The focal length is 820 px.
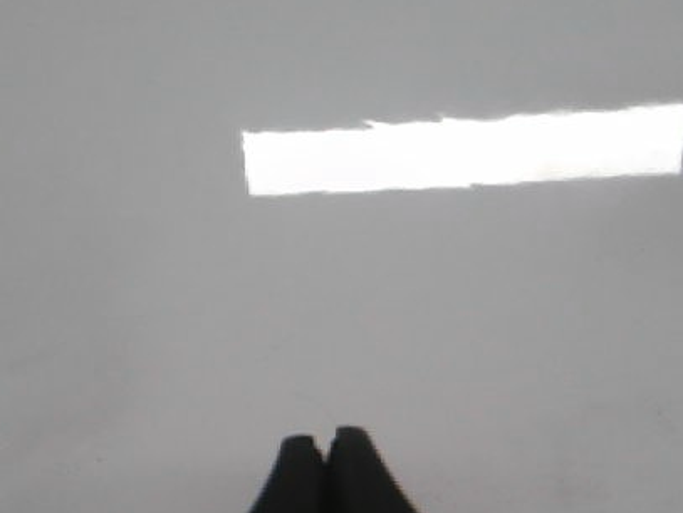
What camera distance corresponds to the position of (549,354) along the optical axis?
10.13 inches

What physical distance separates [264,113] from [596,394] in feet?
0.483

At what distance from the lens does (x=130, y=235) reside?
0.281 metres

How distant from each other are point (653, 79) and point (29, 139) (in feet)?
0.727

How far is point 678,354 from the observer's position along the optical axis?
0.836 ft

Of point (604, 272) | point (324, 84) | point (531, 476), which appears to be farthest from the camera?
point (324, 84)

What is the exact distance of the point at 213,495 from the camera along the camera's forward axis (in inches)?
9.80

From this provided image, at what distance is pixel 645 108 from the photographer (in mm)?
285

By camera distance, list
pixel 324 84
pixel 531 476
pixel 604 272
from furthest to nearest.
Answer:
pixel 324 84 → pixel 604 272 → pixel 531 476

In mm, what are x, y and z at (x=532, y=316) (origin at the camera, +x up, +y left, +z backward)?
(-19, -61, -262)

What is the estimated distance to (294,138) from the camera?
0.290 meters

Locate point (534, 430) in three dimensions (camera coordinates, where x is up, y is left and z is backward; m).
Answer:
(-0.053, -0.058, -0.250)

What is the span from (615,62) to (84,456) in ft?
0.728

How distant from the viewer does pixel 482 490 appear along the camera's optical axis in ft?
0.802

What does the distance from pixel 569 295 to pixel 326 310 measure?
7.8 centimetres

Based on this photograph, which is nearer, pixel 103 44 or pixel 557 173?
pixel 557 173

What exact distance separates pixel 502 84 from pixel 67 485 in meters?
0.197

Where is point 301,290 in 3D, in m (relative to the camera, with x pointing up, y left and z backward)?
(-0.011, 0.013, -0.270)

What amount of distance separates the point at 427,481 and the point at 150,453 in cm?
8.6

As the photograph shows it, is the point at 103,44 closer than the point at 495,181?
No

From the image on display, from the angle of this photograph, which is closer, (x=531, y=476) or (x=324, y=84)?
(x=531, y=476)

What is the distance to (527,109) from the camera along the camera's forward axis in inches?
11.33

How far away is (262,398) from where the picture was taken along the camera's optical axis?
0.258 metres
